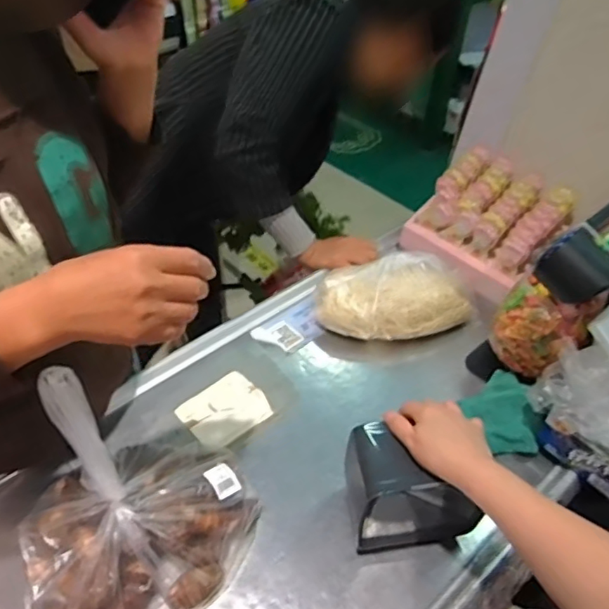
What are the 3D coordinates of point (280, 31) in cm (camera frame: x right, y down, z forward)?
(-4.0, -43.9, 93.5)

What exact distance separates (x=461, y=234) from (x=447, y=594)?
0.604m

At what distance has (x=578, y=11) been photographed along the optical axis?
103.9cm

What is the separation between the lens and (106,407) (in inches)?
29.86

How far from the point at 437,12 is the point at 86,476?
43.89 inches

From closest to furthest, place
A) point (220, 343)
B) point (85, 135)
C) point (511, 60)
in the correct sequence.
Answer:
point (85, 135)
point (220, 343)
point (511, 60)

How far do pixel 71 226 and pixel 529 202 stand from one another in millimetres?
744

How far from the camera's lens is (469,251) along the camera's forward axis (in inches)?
38.86

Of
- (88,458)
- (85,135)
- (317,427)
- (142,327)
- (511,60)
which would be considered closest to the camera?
(142,327)

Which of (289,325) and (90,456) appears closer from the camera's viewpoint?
(90,456)

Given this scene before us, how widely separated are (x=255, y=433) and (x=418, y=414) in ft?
0.844

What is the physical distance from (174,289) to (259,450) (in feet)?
1.085

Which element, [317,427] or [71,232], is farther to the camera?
[317,427]

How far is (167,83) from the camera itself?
0.952m

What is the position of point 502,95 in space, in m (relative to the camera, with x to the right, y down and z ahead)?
(0.343, -0.360, 1.007)

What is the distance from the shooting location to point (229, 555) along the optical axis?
62.3 cm

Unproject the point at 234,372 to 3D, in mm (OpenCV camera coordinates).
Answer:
(-106, 105, 830)

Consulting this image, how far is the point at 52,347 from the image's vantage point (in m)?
0.475

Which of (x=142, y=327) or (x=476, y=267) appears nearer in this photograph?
(x=142, y=327)

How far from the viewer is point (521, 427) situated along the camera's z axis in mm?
751

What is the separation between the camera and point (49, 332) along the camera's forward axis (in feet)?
1.531

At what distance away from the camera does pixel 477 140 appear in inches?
41.47

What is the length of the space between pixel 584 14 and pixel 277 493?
0.974 metres
